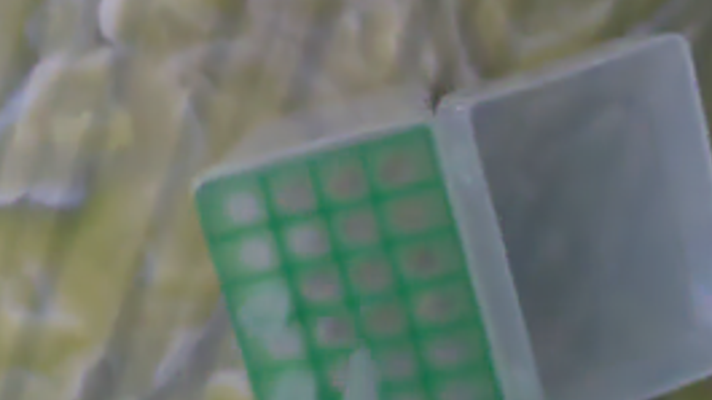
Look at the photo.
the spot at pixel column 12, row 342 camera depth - 57 cm
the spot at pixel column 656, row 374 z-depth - 46 cm
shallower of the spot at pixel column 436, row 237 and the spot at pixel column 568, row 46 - the spot at pixel column 436, row 237
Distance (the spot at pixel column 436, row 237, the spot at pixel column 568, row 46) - 15 cm
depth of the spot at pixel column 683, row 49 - 44 cm
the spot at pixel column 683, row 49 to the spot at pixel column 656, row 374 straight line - 12 cm
